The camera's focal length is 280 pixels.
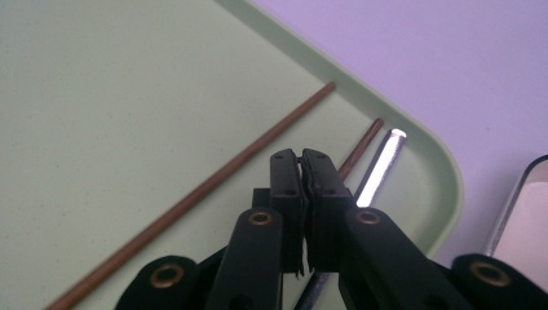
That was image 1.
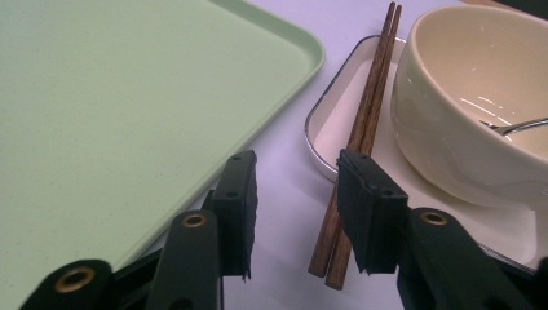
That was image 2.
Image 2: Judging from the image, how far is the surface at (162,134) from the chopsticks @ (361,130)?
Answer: It comes to 12.0 centimeters.
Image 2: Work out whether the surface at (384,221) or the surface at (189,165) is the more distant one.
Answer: The surface at (189,165) sits farther back.
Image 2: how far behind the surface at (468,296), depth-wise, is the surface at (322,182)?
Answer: It's 11.7 centimeters farther away.
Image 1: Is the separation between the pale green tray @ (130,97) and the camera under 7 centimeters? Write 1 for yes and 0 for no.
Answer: 0
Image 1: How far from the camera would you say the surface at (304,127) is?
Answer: I'd say 15.1 centimeters.
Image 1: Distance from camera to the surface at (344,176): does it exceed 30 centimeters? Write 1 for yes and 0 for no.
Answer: 0
